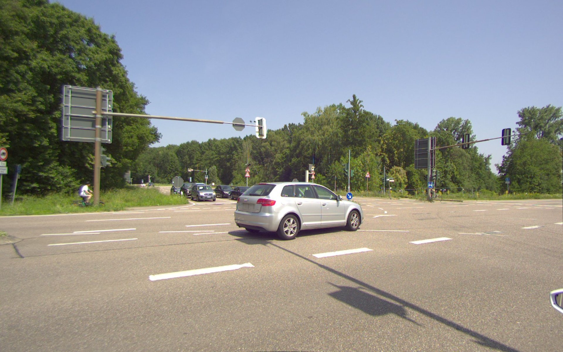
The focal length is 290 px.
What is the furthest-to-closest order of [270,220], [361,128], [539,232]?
[361,128] > [539,232] > [270,220]

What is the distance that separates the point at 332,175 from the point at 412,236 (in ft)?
161

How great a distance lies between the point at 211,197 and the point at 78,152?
1258 cm

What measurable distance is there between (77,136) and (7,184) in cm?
1071

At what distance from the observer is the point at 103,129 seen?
16.4m

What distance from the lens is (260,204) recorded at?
6671mm

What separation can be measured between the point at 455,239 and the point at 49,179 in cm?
2755

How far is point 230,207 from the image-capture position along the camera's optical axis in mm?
7129

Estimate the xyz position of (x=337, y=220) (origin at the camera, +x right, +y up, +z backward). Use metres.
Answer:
(1.56, -1.15, -8.28)

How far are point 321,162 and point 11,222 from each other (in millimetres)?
65524

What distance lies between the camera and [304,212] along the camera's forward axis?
7440 mm

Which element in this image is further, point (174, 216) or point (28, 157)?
point (28, 157)

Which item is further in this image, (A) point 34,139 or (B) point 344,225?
(A) point 34,139

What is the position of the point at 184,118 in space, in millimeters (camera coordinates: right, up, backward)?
(-6309, 3620, -18371)

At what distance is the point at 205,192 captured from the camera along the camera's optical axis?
86.3 ft

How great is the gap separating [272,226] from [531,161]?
9439 cm

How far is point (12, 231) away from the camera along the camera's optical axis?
7.88 m

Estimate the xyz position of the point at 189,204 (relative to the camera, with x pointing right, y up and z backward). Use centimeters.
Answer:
(-657, -176, -2021)

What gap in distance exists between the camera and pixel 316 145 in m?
75.0

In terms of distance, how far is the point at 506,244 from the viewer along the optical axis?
6940 millimetres

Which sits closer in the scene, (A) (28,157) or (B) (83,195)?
(B) (83,195)

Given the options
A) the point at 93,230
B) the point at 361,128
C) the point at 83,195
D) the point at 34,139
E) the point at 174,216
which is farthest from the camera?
the point at 361,128

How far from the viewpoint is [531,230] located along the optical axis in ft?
29.5
